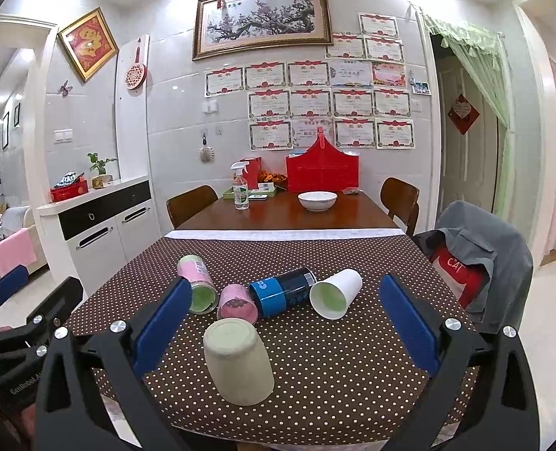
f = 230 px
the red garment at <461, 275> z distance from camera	0.57 meters
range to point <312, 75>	1.26 meters
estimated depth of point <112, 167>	1.56 meters
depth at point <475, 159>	1.57 meters
